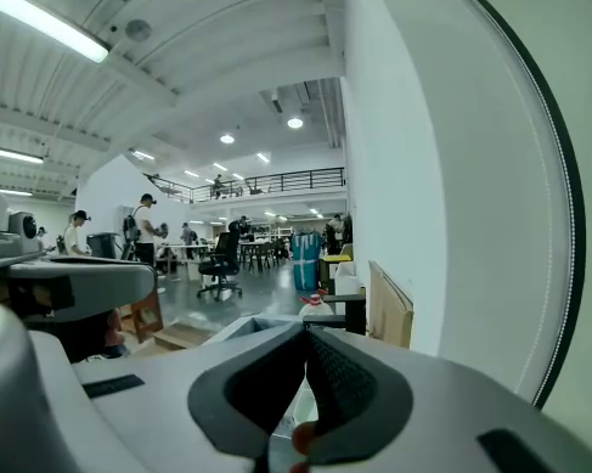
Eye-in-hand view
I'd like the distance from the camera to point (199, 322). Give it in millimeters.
1924mm
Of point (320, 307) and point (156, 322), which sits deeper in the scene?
point (156, 322)
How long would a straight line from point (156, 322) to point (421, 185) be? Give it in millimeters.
2654mm
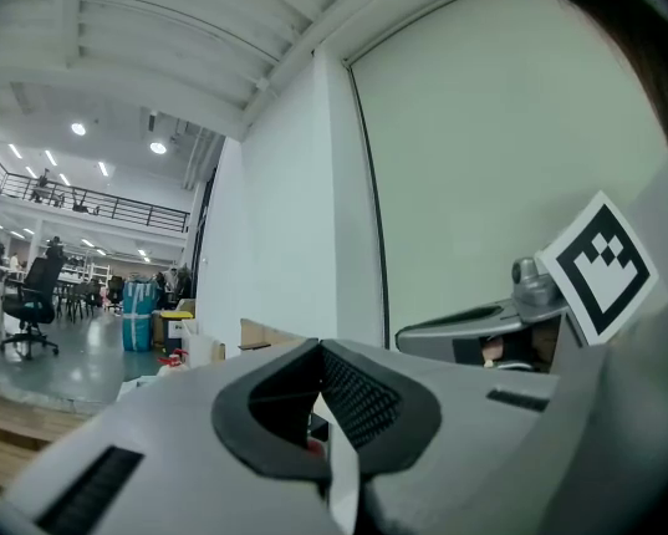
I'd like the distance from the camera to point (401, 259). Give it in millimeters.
629mm
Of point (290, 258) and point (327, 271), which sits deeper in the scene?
point (290, 258)
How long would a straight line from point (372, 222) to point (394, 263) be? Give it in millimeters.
182mm
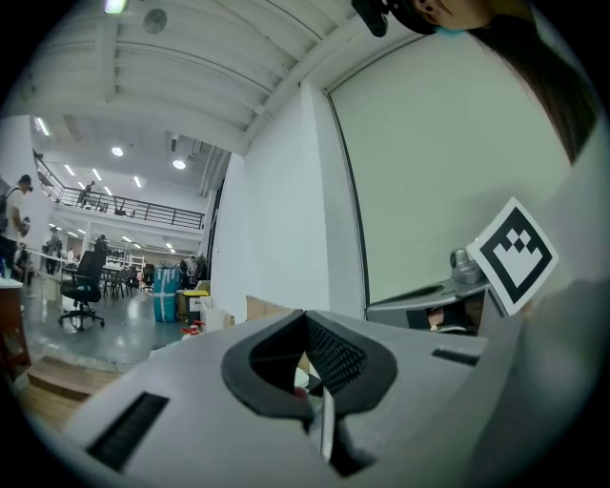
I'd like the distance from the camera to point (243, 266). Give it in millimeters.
1067mm
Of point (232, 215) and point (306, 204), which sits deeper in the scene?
point (232, 215)
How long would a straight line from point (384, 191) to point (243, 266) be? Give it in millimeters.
1054mm
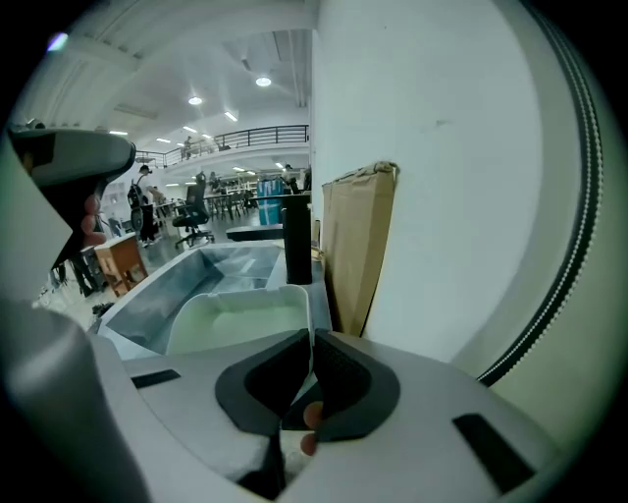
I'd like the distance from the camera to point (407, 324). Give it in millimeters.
85mm
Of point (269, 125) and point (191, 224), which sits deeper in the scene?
point (269, 125)
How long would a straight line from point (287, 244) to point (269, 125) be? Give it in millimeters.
7136mm
